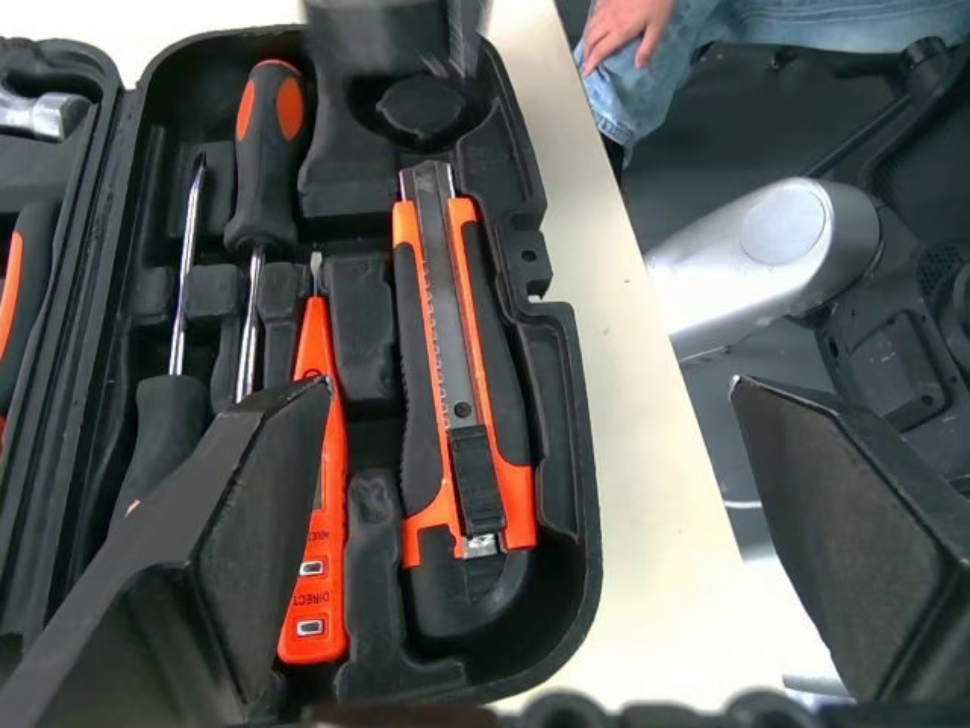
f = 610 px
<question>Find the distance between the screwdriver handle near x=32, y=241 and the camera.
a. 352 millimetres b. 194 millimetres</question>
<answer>b. 194 millimetres</answer>
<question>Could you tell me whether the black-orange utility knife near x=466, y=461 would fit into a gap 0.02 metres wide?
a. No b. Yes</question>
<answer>a. No</answer>
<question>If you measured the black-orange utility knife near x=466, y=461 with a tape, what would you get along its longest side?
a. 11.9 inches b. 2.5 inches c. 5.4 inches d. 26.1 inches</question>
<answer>c. 5.4 inches</answer>
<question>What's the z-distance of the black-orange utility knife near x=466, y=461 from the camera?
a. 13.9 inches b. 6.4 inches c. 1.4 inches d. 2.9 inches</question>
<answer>b. 6.4 inches</answer>
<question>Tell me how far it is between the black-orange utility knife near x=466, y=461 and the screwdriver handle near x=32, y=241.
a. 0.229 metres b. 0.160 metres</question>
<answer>b. 0.160 metres</answer>
